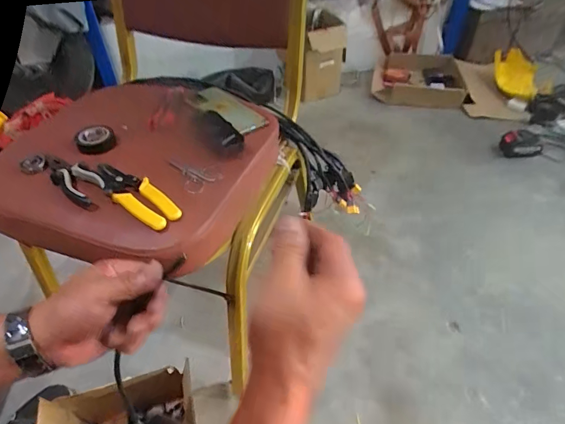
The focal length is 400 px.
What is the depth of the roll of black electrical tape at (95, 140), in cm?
61.2
